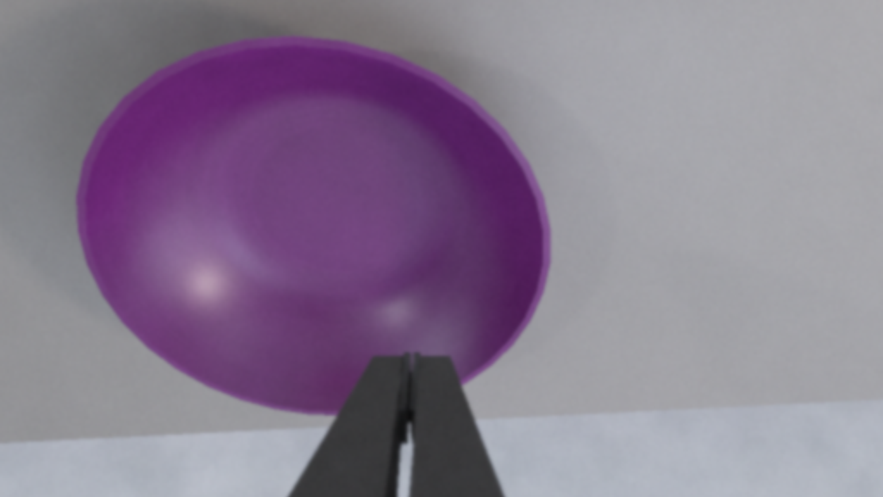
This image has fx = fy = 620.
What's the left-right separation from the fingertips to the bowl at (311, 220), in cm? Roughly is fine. Roughly 6 centimeters left for the bowl at (311, 220).
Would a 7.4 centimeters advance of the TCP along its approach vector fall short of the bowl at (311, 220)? Yes
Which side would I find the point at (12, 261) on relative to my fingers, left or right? For the point at (12, 261), it's left.
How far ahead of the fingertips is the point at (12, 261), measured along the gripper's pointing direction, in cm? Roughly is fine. I'd say 13 centimeters.
